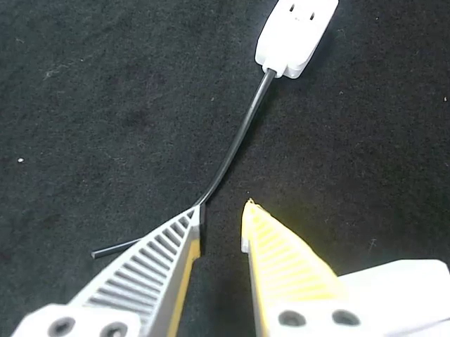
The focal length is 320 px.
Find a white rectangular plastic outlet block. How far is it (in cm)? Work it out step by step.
Location: (296, 26)
Opposite edges: (268, 19), (318, 44)
Span in pixels = √((318 − 268)² + (44 − 19)²) = 56 px
Real span ≈ 3.0 cm
Distance from the camera = focal length × real span ÷ span in pixels = 320 × 3.0 ÷ 56 = 17.1 cm
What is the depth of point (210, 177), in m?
0.16
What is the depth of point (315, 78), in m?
0.18
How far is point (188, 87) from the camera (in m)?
0.18
